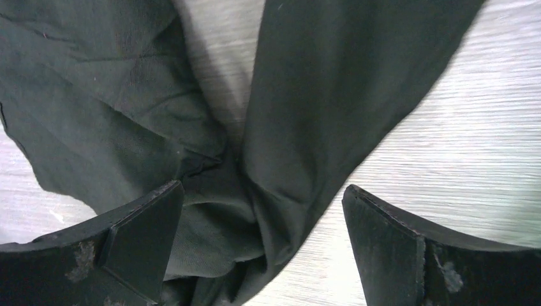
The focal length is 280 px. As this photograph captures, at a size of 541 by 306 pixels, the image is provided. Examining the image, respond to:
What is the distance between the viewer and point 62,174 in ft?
0.948

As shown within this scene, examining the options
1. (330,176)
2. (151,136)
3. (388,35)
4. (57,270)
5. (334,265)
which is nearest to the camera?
(57,270)

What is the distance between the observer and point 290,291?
28.4cm

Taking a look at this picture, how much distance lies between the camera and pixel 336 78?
16.4 cm

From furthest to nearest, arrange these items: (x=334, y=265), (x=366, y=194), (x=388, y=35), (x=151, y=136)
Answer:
(x=334, y=265)
(x=151, y=136)
(x=388, y=35)
(x=366, y=194)

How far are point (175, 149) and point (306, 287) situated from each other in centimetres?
19.3

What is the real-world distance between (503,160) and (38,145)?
397 millimetres

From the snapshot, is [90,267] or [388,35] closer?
[90,267]

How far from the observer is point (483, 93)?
0.157 metres

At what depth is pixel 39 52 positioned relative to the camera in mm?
193

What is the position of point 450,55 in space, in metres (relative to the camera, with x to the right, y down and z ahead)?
(0.102, -0.056, 0.151)

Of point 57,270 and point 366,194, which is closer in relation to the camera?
point 57,270

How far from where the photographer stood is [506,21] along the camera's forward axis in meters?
0.140

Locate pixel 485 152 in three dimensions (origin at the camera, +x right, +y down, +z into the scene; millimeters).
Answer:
(137, -2, 171)

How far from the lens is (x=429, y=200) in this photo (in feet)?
0.643

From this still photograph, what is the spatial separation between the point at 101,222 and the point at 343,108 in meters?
0.141

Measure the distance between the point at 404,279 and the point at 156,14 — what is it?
0.620ft

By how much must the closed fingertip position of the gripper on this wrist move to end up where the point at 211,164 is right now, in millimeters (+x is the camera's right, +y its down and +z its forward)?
(-34, -12, 37)

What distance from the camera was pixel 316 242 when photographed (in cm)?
24.4

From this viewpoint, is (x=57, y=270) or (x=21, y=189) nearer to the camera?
(x=57, y=270)

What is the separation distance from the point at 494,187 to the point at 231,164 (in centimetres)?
17.6

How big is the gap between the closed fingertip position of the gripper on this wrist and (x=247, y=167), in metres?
0.043

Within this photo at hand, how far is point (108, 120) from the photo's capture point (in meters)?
0.175

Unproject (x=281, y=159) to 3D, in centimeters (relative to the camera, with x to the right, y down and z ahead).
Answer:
(0.9, 0.2, 18.0)

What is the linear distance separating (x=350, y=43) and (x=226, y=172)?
111mm

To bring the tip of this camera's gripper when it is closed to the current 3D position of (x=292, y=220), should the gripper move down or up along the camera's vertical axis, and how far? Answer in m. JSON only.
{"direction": "down", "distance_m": 0.028}

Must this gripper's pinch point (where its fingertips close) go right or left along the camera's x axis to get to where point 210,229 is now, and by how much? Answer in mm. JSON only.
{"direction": "left", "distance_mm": 35}
